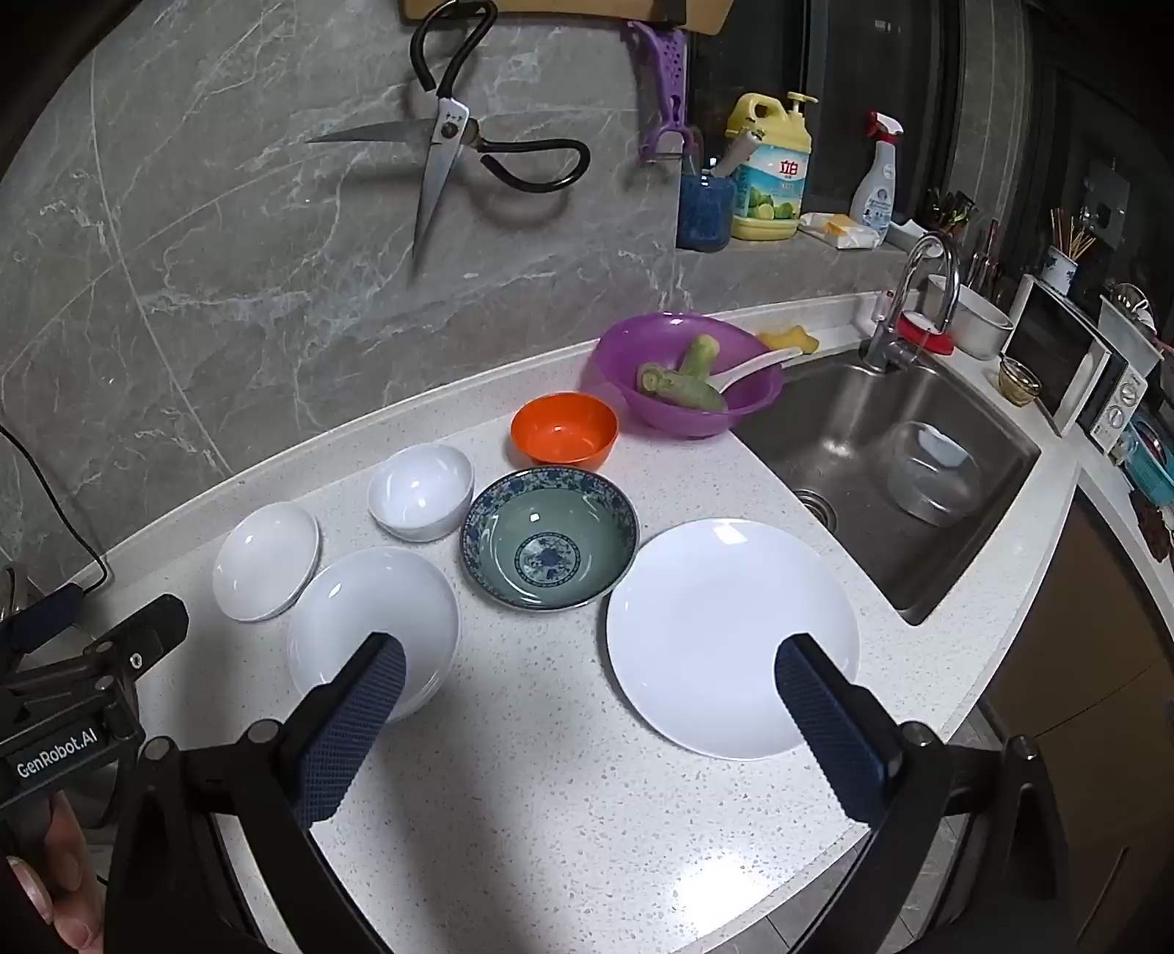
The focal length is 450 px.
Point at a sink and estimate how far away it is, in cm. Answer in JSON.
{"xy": [894, 470], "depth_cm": 77.6}
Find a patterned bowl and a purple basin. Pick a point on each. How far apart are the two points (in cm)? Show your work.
Patterned bowl: pixel (549, 537), depth ≈ 42.8 cm
Purple basin: pixel (695, 421), depth ≈ 46.9 cm
Difference in the image plane ≈ 19.5 cm
Depth difference = 46.9 - 42.8 = 4.1 cm
Distance = √(difference in the image plane² + depth difference²) = √(19.5² + 4.1²) = 19.9 cm
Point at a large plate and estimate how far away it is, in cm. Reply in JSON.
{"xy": [729, 635], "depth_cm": 37.1}
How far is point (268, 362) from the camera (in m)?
0.363
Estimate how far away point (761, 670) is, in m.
0.349
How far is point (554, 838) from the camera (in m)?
0.266
